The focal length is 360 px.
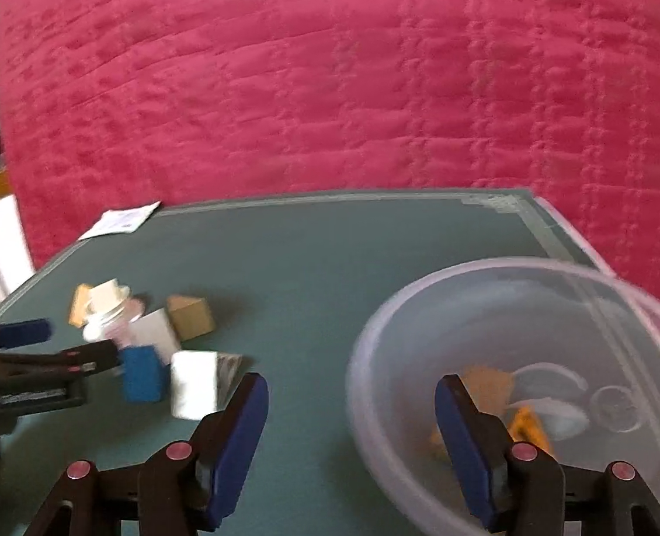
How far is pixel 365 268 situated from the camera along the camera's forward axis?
0.337 meters

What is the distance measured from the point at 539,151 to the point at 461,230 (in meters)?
0.246

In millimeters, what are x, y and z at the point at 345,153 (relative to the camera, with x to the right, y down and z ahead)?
(23, -178, 543)

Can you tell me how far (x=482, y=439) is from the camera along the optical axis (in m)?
0.075

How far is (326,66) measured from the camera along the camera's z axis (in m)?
0.485

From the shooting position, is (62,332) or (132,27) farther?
(132,27)

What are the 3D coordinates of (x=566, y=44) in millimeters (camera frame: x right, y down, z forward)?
(358, -356, 390)

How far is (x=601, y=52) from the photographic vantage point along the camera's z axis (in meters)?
0.376

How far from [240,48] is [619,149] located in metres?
0.647

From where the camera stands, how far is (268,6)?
44.7 cm

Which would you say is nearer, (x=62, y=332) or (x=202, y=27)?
(x=62, y=332)

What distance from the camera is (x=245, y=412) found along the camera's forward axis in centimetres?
9.3

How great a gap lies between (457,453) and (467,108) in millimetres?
522

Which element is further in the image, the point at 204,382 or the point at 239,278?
the point at 239,278

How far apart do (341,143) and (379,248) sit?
0.800 ft

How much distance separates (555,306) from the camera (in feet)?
0.768

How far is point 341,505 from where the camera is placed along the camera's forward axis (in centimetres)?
14.2

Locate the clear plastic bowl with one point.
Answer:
(640, 310)
